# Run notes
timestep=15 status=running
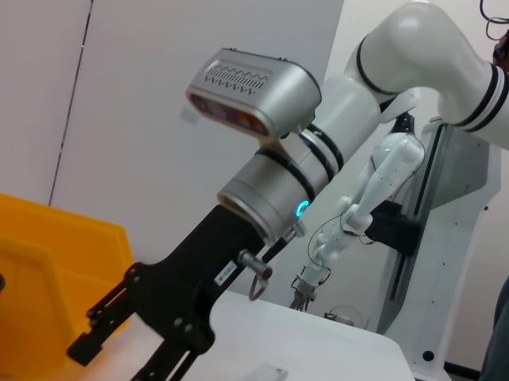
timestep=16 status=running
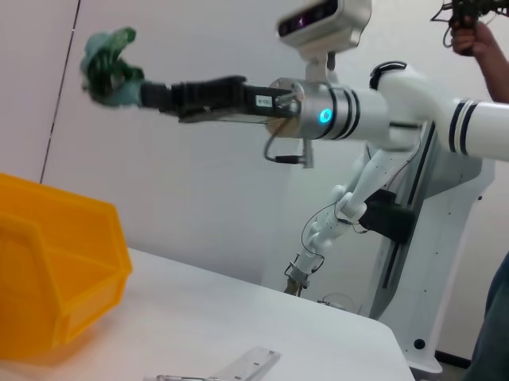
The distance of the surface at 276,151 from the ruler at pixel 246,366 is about 40 cm.
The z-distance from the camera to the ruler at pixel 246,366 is 48 cm.
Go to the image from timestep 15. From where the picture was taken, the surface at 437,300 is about 190 cm away.
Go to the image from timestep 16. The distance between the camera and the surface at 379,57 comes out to 228 cm.
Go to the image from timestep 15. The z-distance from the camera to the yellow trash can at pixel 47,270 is 38 cm.
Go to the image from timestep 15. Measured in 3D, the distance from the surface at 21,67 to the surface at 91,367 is 43 cm.
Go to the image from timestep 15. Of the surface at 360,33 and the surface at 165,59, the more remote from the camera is the surface at 360,33.
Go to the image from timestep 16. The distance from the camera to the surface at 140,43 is 79 cm.
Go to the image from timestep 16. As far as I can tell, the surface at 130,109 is 80 cm from the camera.
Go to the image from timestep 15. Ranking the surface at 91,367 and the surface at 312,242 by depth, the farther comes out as the surface at 312,242.
